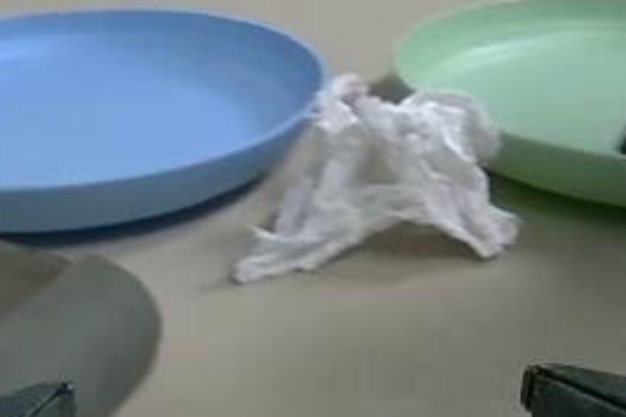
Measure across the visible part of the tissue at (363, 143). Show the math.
Physical span ≈ 4.6 cm
Edges: (357, 79), (373, 233)
Apparent span = √((373 - 357)² + (233 - 79)²) = 155 px
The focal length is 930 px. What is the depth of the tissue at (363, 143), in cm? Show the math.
Distance from the camera = focal length × physical span / apparent span = 930 × 4.6 / 155 = 27.6 cm
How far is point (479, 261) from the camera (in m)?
0.268
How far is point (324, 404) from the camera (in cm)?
20.9
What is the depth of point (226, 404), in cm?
20.9
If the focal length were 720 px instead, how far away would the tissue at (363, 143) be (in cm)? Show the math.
Distance from the camera = focal length × physical span / apparent span = 720 × 4.6 / 155 = 21.4 cm
